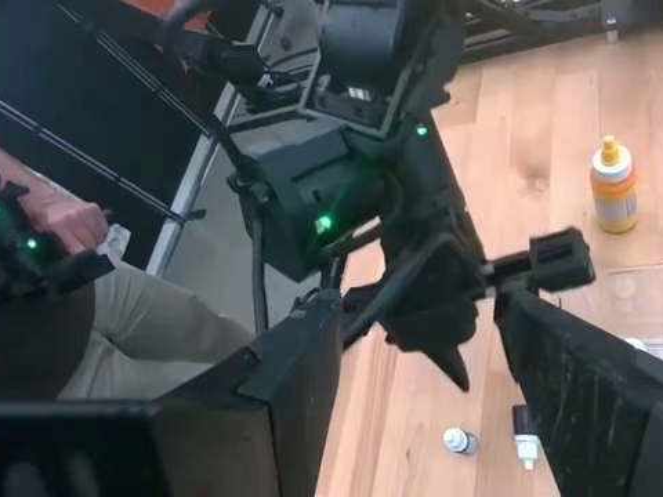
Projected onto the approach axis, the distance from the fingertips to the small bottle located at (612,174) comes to 24.7 cm.
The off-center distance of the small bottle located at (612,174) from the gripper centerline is 16.8 cm to the right.
